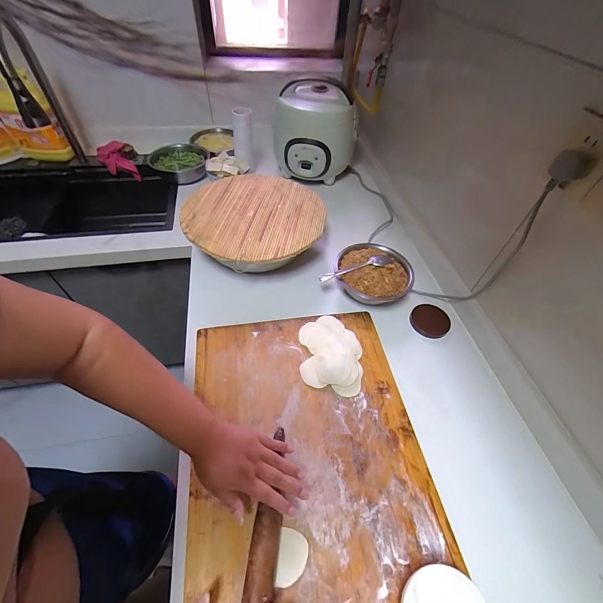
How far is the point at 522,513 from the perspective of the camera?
503mm

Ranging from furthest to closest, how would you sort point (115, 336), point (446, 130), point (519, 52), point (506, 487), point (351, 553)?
1. point (446, 130)
2. point (519, 52)
3. point (506, 487)
4. point (351, 553)
5. point (115, 336)

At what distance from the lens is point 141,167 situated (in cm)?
101.1

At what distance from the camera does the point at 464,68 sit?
37.27 inches

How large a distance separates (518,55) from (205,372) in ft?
4.32

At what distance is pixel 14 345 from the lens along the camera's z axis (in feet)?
0.89

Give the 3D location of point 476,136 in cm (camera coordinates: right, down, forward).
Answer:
(64.1, -60.4, 108.8)

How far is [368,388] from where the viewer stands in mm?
524

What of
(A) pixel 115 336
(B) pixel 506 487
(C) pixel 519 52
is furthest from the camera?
(C) pixel 519 52

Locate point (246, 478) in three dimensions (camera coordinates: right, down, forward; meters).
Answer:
(-0.070, 0.226, 0.377)

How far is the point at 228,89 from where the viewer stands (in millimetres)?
892

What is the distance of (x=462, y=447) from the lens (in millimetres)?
576

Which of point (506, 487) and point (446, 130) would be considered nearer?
point (506, 487)

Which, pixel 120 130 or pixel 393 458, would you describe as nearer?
pixel 393 458

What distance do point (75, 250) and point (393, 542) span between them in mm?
878

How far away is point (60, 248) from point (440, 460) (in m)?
0.99

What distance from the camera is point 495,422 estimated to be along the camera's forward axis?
22.24 inches

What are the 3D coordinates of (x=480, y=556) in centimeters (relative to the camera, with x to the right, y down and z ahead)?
(30.0, 42.6, 49.7)

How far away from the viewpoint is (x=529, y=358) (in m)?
0.56

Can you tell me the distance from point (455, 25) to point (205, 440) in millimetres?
1147

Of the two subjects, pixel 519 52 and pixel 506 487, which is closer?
pixel 506 487

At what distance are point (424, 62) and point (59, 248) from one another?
1.12m

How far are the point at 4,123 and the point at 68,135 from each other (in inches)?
6.66
